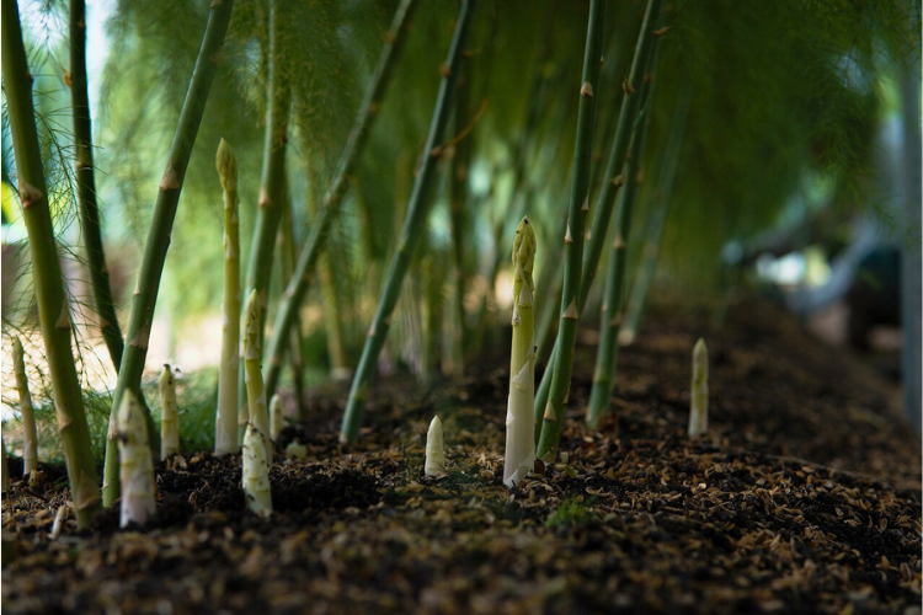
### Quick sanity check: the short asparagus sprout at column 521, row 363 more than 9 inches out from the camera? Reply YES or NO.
YES

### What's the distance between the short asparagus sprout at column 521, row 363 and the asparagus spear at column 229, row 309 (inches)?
8.2 inches

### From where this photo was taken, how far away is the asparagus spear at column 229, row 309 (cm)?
61.0 centimetres

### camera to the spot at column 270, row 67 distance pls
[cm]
62.9 centimetres

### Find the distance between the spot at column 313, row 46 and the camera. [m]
0.615 metres

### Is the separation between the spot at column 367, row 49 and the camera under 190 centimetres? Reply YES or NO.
YES

